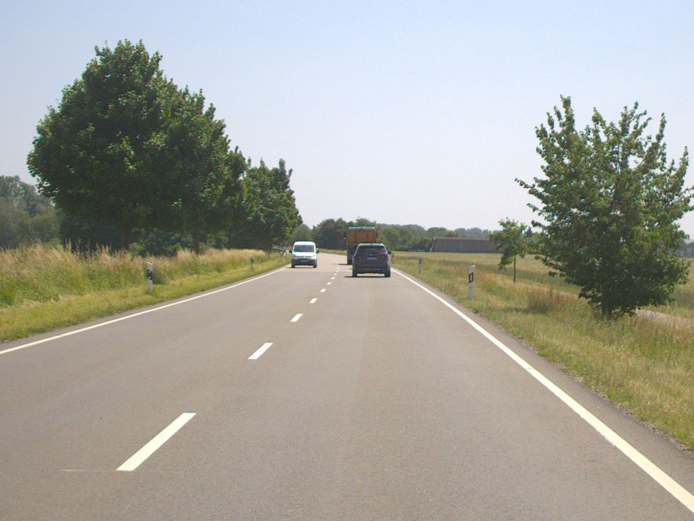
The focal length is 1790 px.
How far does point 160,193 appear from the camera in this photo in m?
64.1

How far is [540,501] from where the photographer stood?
10.8 meters

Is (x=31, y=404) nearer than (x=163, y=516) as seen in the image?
No

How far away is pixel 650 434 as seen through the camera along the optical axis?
48.6 ft

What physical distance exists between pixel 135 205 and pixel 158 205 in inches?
78.1

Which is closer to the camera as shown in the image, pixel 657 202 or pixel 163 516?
pixel 163 516

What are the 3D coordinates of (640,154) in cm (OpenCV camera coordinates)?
(746, -267, 4542)

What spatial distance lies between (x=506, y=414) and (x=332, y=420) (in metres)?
1.76

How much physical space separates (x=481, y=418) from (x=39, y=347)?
11.8m

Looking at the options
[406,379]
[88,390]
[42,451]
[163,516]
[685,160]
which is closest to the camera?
[163,516]

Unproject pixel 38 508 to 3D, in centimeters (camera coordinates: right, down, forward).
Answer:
(-180, 144, 1053)

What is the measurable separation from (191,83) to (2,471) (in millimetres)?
53813

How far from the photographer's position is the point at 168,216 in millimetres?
64402

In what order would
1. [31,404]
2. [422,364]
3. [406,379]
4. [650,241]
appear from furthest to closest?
[650,241], [422,364], [406,379], [31,404]

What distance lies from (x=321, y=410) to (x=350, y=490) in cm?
542

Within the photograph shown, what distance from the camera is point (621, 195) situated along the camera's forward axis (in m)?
44.9

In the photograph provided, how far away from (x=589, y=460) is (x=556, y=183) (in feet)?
107

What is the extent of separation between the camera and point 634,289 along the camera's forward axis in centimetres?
4479

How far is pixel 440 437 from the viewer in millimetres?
14528

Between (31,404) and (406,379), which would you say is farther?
(406,379)

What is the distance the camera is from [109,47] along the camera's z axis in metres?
65.1

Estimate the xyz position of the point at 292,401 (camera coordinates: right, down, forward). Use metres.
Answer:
(-0.54, 1.38, 17.70)

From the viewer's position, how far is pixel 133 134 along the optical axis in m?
64.5
